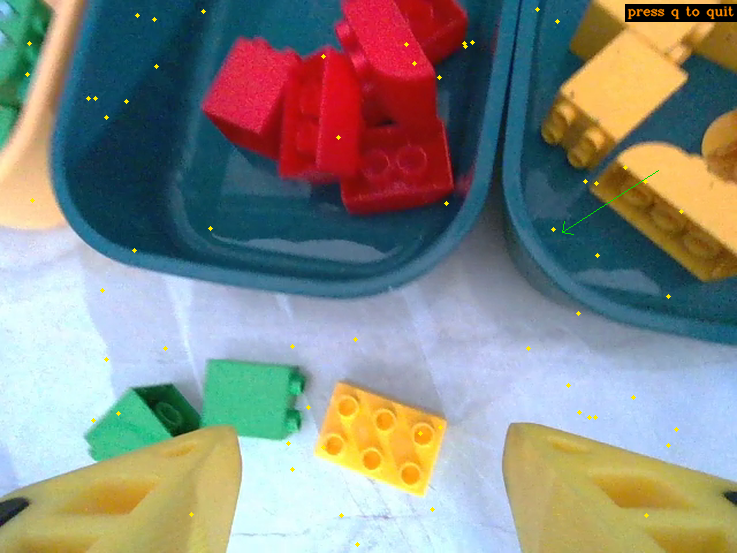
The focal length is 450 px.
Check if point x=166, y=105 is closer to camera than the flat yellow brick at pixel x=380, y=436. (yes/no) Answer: No.
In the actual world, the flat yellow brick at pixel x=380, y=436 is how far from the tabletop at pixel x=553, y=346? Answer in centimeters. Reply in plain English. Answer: 8.5 cm
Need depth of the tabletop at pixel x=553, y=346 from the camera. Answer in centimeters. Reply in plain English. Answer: About 19.9 cm from the camera.
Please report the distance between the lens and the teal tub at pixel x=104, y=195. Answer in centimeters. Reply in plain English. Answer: The teal tub at pixel x=104, y=195 sits about 18.3 cm away.
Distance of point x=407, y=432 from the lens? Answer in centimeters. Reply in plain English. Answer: Estimated at 18.1 cm.
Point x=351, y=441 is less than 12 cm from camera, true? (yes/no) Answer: No.
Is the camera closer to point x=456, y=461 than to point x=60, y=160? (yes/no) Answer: No.
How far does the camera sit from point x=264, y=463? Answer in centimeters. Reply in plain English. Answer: Maybe 20.5 cm.
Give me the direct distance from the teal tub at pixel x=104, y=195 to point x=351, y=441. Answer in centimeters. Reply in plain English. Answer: Best guess: 14.2 cm.
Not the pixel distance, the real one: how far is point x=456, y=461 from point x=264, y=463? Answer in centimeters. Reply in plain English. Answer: Looks like 8.6 cm.
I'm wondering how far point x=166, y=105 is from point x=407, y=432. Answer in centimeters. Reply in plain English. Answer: Approximately 19.0 cm.
